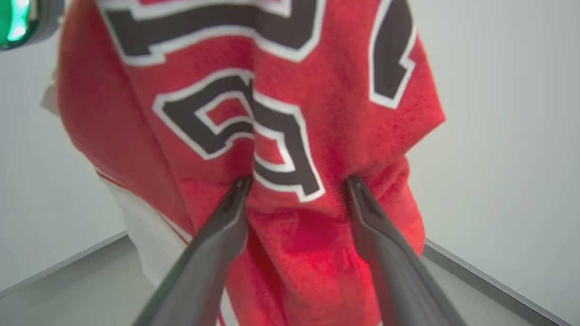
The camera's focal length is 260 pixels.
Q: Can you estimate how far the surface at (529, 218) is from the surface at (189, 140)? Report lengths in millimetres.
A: 678 mm
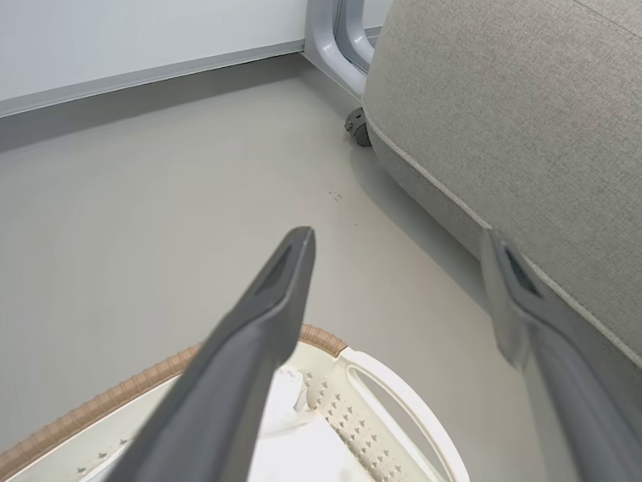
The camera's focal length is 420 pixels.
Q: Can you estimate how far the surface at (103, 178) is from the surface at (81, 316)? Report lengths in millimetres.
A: 183 mm
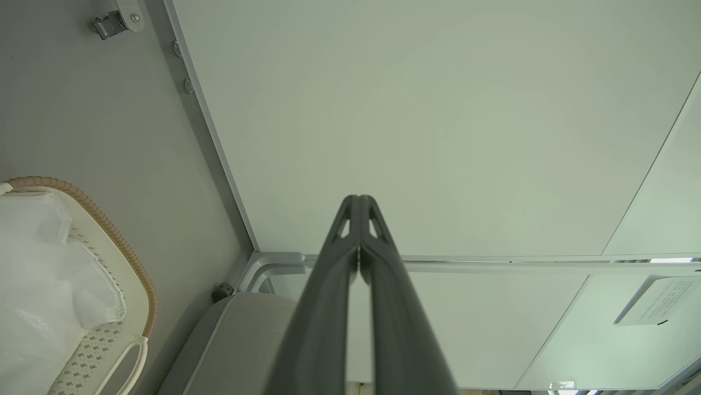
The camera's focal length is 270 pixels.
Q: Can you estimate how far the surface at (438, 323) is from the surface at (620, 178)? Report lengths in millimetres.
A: 796 mm
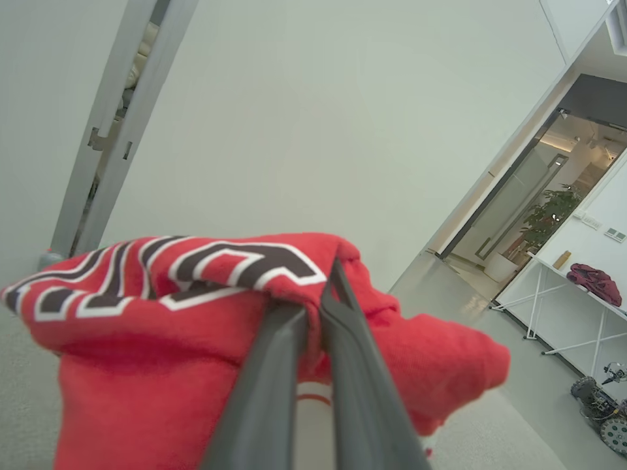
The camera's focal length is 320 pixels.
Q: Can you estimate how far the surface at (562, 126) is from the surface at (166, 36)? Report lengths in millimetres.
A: 4900 mm
